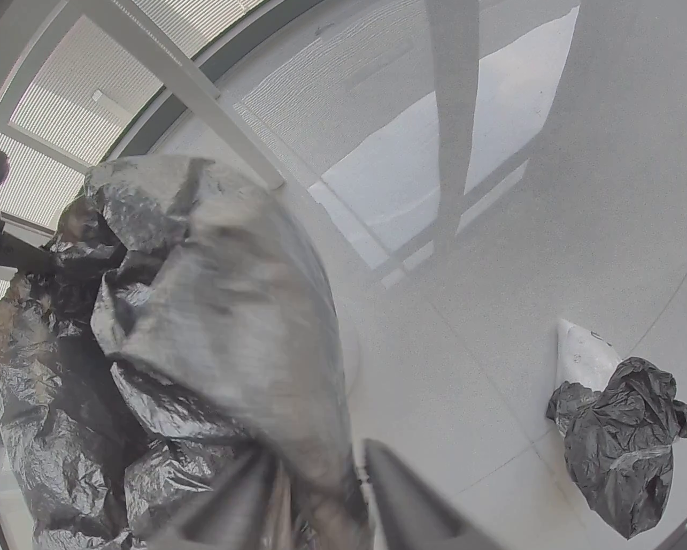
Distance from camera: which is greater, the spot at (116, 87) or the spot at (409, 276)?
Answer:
The spot at (116, 87)
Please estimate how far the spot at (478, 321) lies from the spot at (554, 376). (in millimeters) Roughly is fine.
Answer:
103 mm
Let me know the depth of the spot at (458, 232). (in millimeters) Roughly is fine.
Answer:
317 mm
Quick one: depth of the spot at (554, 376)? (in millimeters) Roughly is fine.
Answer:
243 mm
